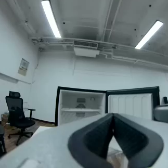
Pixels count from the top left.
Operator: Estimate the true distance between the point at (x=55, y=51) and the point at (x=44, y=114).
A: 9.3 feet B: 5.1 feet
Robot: A: 9.3 feet
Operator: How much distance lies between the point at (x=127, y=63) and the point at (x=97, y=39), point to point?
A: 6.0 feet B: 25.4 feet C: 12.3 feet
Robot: A: 6.0 feet
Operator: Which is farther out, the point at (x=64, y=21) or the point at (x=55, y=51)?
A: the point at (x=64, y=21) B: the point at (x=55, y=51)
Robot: B: the point at (x=55, y=51)
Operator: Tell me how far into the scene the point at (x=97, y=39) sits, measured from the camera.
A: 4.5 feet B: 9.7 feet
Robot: B: 9.7 feet
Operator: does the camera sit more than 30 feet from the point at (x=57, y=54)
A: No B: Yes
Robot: A: No
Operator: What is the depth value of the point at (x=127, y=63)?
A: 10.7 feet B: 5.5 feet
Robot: A: 10.7 feet
